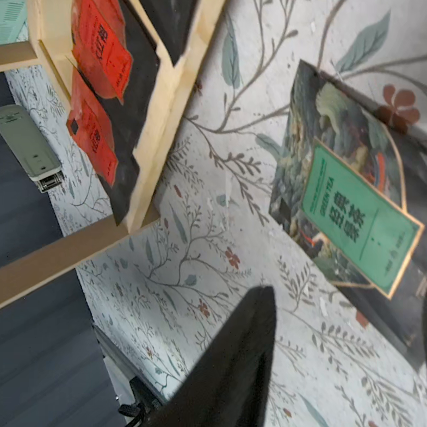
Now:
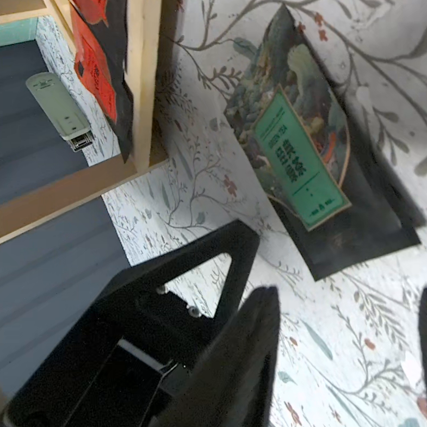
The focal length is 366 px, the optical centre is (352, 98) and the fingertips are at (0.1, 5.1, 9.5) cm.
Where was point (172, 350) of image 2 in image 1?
out of view
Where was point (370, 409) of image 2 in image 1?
out of view
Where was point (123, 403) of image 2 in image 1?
out of view
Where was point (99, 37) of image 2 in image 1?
[109, 109]
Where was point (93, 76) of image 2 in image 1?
[91, 138]
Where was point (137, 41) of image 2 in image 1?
[157, 127]
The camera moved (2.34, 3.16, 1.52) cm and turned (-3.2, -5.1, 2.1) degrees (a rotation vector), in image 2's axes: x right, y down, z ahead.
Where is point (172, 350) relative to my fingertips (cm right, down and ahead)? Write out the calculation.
Match in image 1: out of view, so can't triangulate
Estimated depth ≈ 17.5 cm
Right of the camera ≈ -8.6 cm
Down from the camera ≈ 11.3 cm
From the fingertips = (right, down, depth) − fingertips = (-8.6, 11.3, 17.5) − (0.1, 5.1, 9.5) = (-8.7, 6.2, 8.0) cm
Is that point where the fingertips would close? no
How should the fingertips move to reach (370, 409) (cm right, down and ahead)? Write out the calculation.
Match in image 1: out of view, so can't triangulate
Estimated depth ≈ 18.6 cm
Right of the camera ≈ 1.0 cm
Down from the camera ≈ 14.8 cm
From the fingertips = (right, down, depth) − fingertips = (1.0, 14.8, 18.6) − (0.1, 5.1, 9.5) = (0.9, 9.7, 9.1) cm
Is that point where the fingertips would close? no
